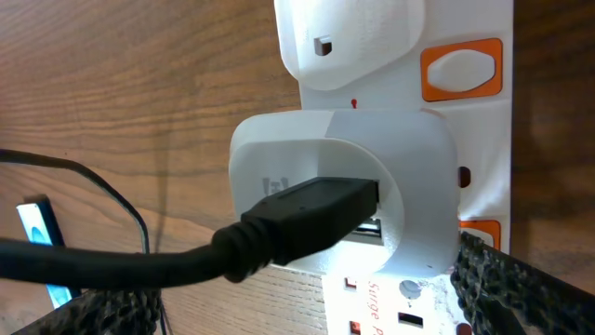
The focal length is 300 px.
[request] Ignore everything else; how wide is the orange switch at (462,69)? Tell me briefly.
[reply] Something like 0.6 inches.
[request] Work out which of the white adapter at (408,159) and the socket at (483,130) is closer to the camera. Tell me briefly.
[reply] The white adapter.
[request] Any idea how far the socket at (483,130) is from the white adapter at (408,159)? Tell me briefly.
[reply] Somewhere around 1.4 inches.
